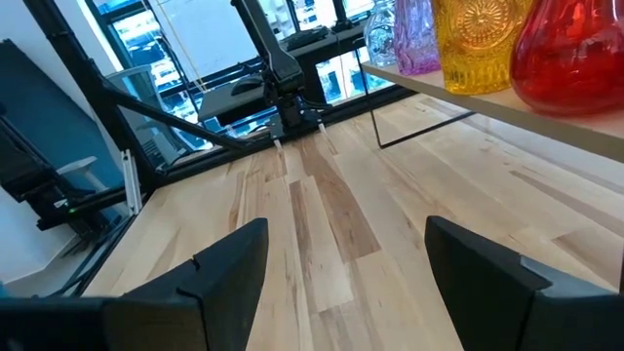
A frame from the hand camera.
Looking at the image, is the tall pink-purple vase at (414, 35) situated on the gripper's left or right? Right.
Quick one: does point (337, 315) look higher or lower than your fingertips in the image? Lower.
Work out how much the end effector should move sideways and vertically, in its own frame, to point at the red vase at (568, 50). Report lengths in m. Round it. 0.11 m right and 0.06 m up.
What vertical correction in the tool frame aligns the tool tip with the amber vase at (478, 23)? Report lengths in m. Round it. 0.08 m up.
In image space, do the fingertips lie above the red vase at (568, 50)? No.
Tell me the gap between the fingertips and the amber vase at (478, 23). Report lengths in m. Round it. About 0.17 m.
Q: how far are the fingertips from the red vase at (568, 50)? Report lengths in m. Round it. About 0.14 m.
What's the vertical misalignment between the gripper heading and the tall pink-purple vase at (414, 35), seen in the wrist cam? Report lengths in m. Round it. 0.08 m up.
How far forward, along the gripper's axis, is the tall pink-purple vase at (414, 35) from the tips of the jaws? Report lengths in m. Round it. About 0.25 m.
